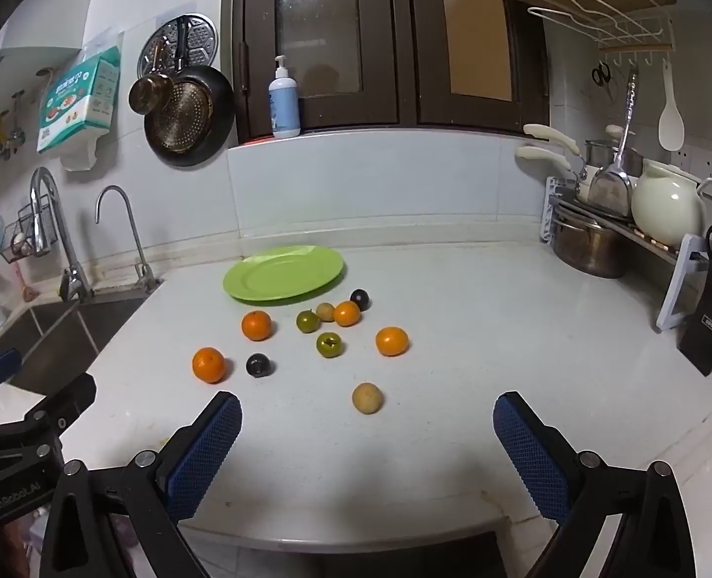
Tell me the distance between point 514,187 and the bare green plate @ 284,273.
approximately 21.0 inches
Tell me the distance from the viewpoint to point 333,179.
approximately 23.5 inches
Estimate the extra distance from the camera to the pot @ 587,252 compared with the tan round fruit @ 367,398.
approximately 8.4 inches
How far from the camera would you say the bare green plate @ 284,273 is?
approximately 21.6 inches
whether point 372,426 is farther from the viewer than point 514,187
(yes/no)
no
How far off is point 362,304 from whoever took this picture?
approximately 16.6 inches
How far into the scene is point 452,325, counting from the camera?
approximately 15.0 inches
